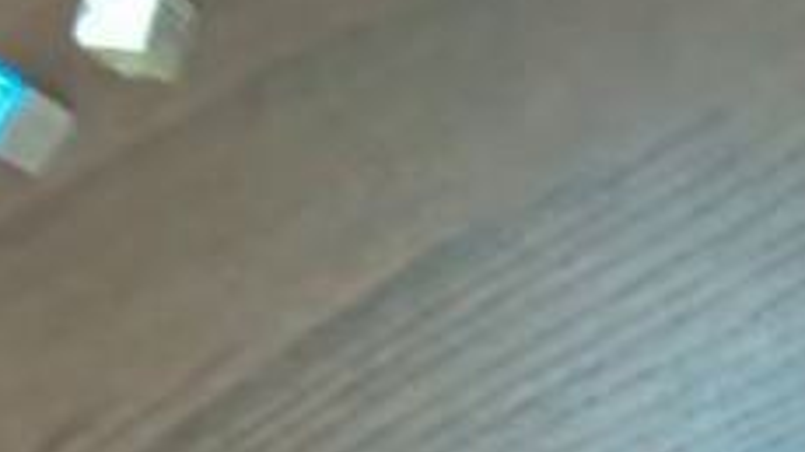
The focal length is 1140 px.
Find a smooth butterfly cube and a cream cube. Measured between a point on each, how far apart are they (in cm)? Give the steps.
Smooth butterfly cube: at (1, 113), depth ≈ 43.2 cm
Cream cube: at (131, 26), depth ≈ 42.7 cm
Gap across the image ≈ 6.1 cm
Depth gap = 43.2 - 42.7 = 0.5 cm
Total distance = sqrt(gap across the image^2 + depth gap^2) = sqrt(6.1^2 + 0.5^2) = 6.1 cm
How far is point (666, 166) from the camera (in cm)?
38.9
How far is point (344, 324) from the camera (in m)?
0.41
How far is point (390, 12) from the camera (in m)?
0.43
